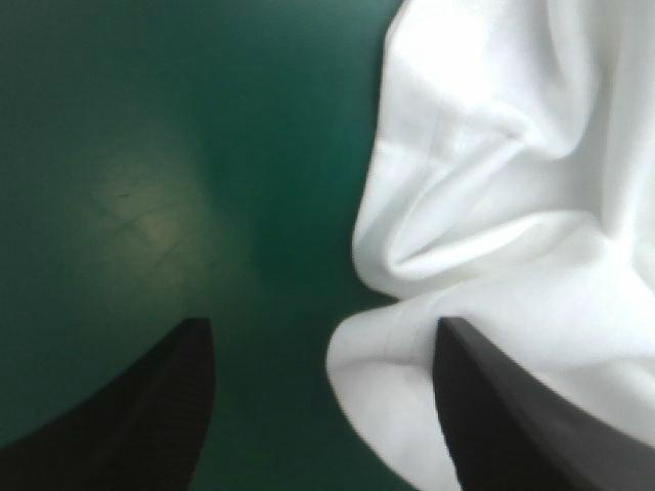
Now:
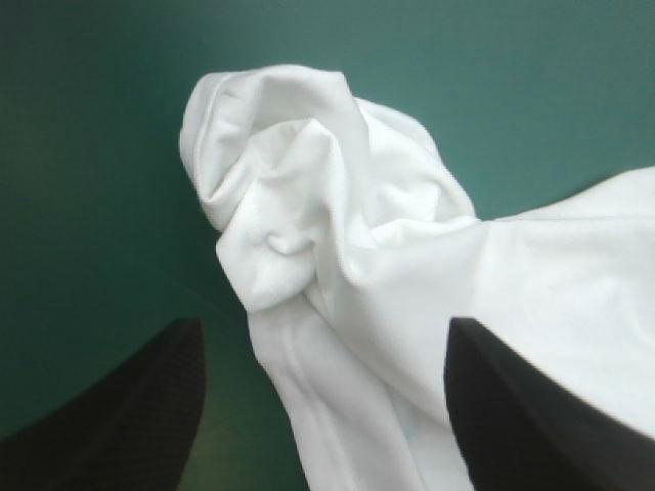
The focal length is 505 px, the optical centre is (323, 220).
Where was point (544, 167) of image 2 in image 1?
out of view
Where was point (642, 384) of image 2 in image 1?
out of view
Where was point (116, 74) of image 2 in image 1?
out of view
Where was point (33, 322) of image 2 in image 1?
out of view
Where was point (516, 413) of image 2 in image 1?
on the gripper
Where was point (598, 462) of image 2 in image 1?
on the gripper
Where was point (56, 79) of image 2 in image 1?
out of view
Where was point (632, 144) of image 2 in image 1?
out of view
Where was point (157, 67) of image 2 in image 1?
out of view
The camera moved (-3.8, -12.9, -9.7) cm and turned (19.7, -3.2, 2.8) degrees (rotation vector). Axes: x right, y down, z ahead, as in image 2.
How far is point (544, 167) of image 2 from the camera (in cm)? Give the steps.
Same point in image 1: out of view, so can't triangulate
Estimated depth ≈ 23.6 cm
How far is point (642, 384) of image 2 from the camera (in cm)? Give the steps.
Same point in image 1: out of view, so can't triangulate
Estimated depth ≈ 23.4 cm
